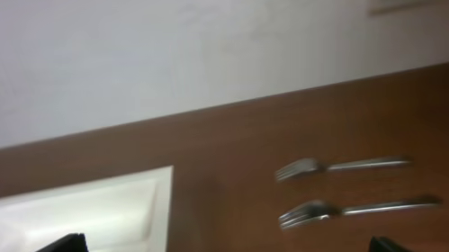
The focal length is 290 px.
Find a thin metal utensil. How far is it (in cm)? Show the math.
Position in the image: (308, 166)
Edges: (276, 171), (401, 156)
Apparent size = sqrt((401 - 276)^2 + (171 - 156)^2) = 126 px
Physical size ≈ 17.5 cm
Distance from the camera = focal length * physical size / apparent size = 290 * 17.5 / 126 = 40.3 cm
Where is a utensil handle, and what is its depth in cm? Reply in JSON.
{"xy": [427, 201], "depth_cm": 33.6}
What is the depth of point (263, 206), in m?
0.374
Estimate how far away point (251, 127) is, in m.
0.538
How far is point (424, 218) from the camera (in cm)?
31.9
